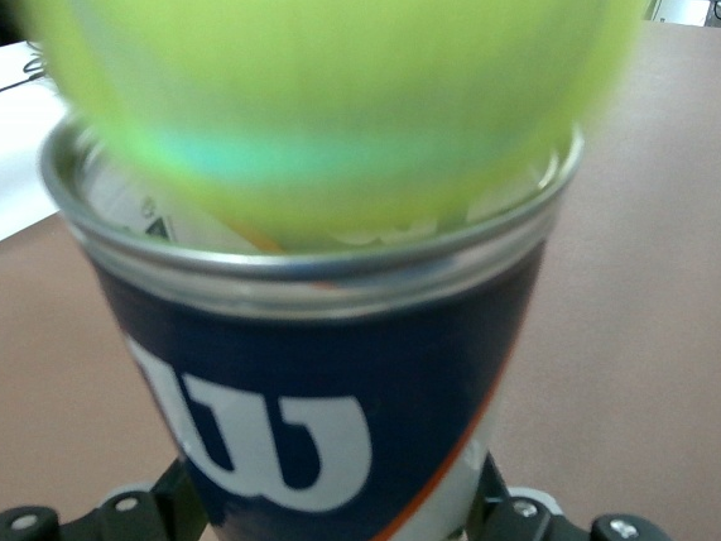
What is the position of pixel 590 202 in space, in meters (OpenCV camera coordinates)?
(0.212, -0.062, 0.446)

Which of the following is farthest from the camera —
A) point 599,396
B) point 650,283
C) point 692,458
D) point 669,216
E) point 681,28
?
point 681,28

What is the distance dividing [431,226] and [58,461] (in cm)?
26.6

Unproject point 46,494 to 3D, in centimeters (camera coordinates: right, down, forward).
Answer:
(-16.0, 11.5, 24.8)

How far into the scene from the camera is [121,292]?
74 mm

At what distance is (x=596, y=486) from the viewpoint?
0.24 m

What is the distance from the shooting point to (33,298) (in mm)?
368

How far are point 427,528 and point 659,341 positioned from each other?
277 millimetres

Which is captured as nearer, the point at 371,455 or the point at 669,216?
the point at 371,455

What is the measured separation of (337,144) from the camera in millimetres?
86

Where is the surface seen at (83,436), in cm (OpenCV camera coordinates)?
(-15.5, 9.3, 27.4)

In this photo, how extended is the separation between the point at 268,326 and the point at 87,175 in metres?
0.06

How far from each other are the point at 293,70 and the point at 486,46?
1.18 inches

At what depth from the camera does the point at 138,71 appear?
0.247 feet

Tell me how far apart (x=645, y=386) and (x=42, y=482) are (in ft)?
1.12

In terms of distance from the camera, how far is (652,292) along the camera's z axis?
0.35 meters

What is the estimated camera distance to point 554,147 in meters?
0.11

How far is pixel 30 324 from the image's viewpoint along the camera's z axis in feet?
1.14

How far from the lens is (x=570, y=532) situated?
10.6 cm

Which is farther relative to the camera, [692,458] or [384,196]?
[692,458]

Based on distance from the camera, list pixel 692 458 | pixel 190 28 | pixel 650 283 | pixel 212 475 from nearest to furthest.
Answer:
pixel 190 28, pixel 212 475, pixel 692 458, pixel 650 283

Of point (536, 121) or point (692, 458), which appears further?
point (692, 458)

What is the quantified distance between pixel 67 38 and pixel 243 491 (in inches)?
3.93
